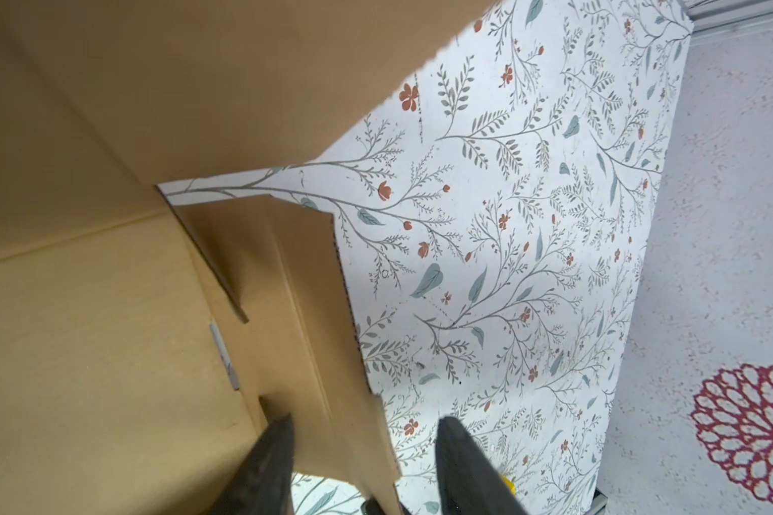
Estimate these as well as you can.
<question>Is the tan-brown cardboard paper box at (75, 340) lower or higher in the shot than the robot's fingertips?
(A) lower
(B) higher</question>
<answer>B</answer>
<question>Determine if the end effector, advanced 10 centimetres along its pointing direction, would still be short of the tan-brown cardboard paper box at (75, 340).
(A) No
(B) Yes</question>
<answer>A</answer>
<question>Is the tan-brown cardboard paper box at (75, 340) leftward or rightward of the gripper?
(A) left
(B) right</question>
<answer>A</answer>
